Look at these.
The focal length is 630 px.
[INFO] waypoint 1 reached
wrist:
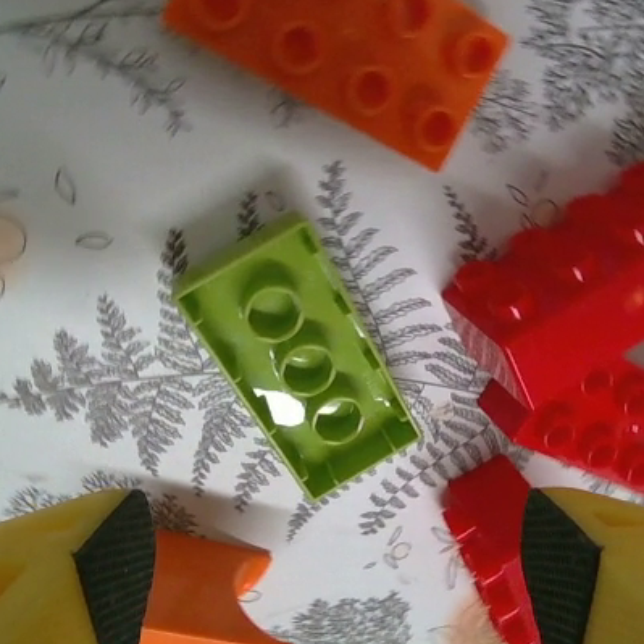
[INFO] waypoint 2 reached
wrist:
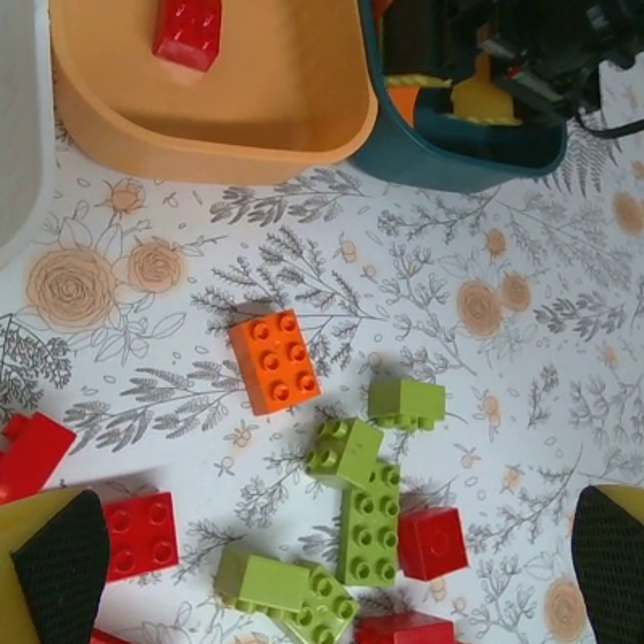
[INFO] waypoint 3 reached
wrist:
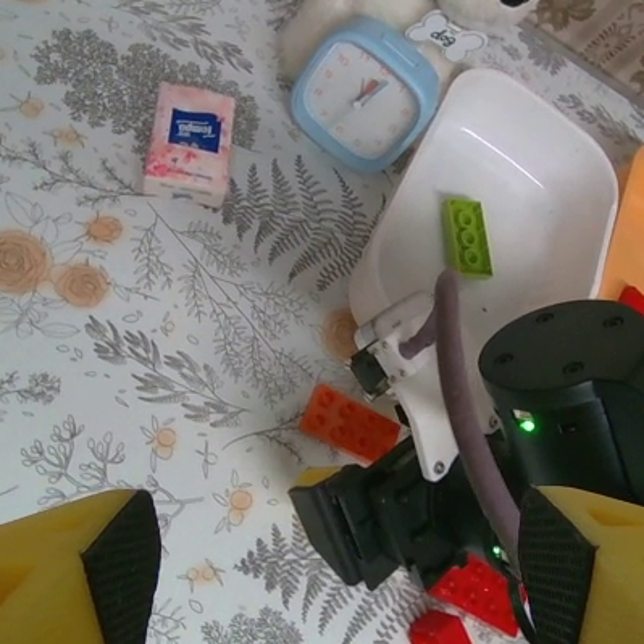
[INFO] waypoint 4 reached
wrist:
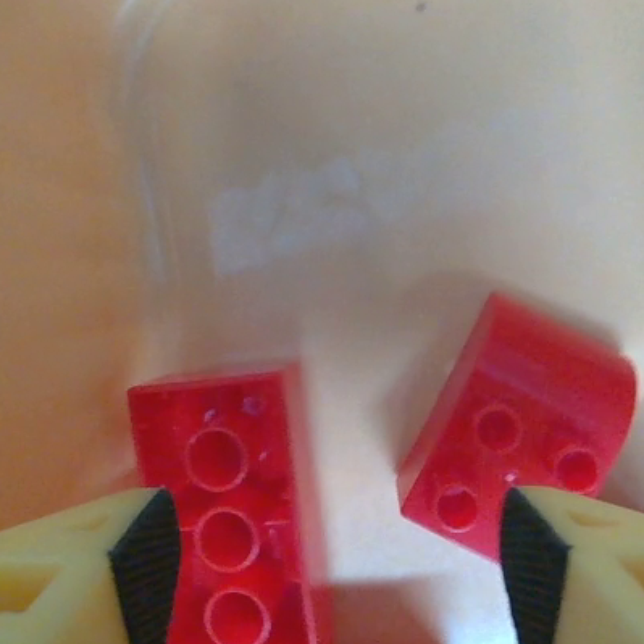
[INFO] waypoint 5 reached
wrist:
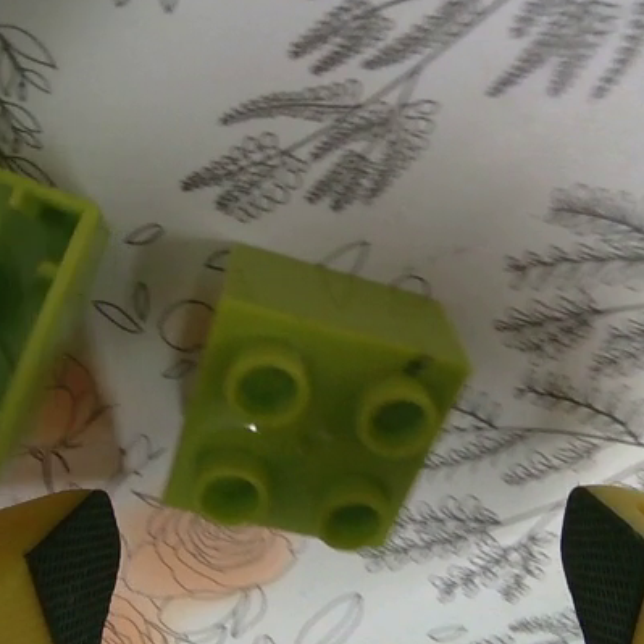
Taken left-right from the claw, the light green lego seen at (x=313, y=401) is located 3 mm left.
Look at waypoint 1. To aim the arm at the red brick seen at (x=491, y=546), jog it 40 mm right and 55 mm down.
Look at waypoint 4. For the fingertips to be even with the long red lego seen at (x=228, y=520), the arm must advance 19 mm.
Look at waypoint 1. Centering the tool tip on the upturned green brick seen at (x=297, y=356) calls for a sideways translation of 9 mm left.
